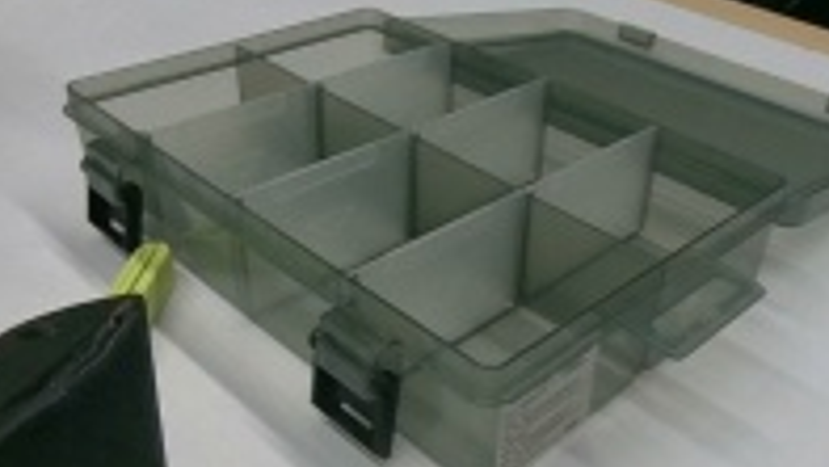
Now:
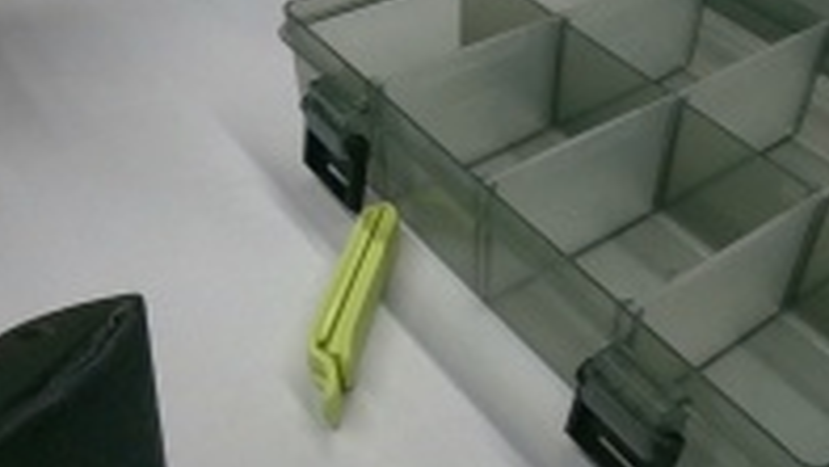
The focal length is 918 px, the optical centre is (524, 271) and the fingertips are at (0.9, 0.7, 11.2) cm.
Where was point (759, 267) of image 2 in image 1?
[475, 253]
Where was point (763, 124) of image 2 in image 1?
[503, 163]
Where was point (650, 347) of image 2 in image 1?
[367, 304]
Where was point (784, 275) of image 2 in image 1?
[508, 269]
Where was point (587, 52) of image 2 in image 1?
[343, 113]
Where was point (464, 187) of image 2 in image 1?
[218, 206]
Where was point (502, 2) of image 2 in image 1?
[272, 80]
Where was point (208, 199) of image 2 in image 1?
out of view
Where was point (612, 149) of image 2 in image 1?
[355, 176]
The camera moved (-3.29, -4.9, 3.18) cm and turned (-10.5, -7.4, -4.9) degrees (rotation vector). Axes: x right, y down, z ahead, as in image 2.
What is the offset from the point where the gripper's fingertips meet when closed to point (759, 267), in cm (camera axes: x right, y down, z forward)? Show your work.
Same point in image 1: (475, 253)
Lens distortion: small
With the camera's turn undone = (475, 253) rotated by (10.5, 7.4, 4.9) degrees = (603, 83)
Parallax in y = 83 - 267 = -184 px
Pixels from centre = 83 - 271 = -188 px
Depth = (focal length * move down - pixels from centre * move ahead) / parallax = (918 * (-4.9) - (-188) * 3.18) / (-184) = (-4498.2 - (-597.84)) / (-184) = -3900.36 / (-184) = 21.2 cm
Right of the camera = (x - centre x) * depth / focal length = (759 - 524) * 21.2 / 918 = 5.4 cm
Down from the camera = (y - centre y) * depth / focal length = (267 - 271) * 21.2 / 918 = -0.1 cm
From the fingertips = (right, down, depth) - fingertips = (5.4, -0.1, 21.2) - (0.9, 0.7, 11.2) = (4.5, -0.8, 10.0) cm
Between the fingers? no
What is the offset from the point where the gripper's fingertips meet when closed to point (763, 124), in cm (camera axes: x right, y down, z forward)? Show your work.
Same point in image 1: (503, 163)
Lens distortion: small
With the camera's turn undone = (503, 163) rotated by (10.5, 7.4, 4.9) degrees = (641, -11)
Parallax in y = -11 - 124 = -135 px
Pixels from centre = -11 - 271 = -282 px
Depth = (focal length * move down - pixels from centre * move ahead) / parallax = (918 * (-4.9) - (-282) * 3.18) / (-135) = (-4498.2 - (-896.76)) / (-135) = -3601.44 / (-135) = 26.7 cm
Right of the camera = (x - centre x) * depth / focal length = (763 - 524) * 26.7 / 918 = 7.0 cm
Down from the camera = (y - centre y) * depth / focal length = (124 - 271) * 26.7 / 918 = -4.3 cm
From the fingertips = (right, down, depth) - fingertips = (7.0, -4.3, 26.7) - (0.9, 0.7, 11.2) = (6.1, -5.0, 15.5) cm
Between the fingers? no
